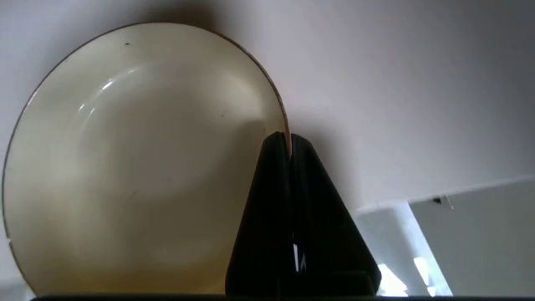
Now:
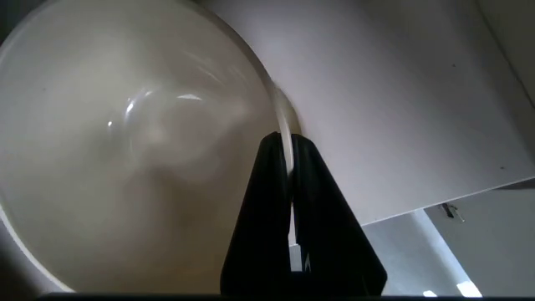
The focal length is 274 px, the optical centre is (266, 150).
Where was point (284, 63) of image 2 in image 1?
out of view
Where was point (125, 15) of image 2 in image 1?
out of view
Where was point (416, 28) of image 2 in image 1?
out of view
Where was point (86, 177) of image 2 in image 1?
out of view
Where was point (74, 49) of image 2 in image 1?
out of view
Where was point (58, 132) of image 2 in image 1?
out of view
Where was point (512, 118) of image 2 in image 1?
out of view
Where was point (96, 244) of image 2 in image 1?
out of view
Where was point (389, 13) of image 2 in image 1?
out of view
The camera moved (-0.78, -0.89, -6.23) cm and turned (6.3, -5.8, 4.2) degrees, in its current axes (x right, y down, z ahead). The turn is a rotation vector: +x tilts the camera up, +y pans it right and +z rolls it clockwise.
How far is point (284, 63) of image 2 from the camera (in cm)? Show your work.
Same point in image 1: out of view, so can't triangulate
Estimated depth ≈ 21.1 cm
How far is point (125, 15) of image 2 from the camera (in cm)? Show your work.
Same point in image 1: out of view, so can't triangulate
Estimated depth ≈ 14.2 cm
